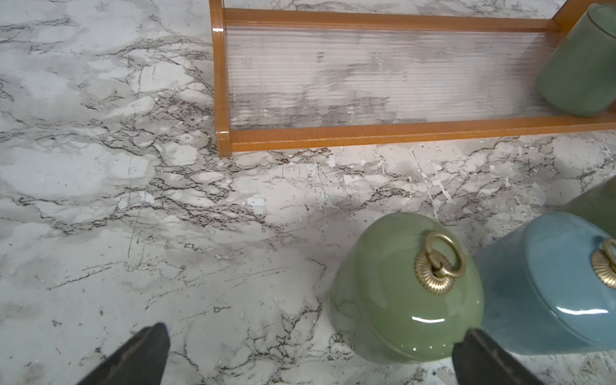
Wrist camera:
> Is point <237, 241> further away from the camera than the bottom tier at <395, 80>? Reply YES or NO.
NO.
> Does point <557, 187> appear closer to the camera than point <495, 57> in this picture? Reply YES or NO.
YES.
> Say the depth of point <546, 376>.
Close to 23.6 centimetres.
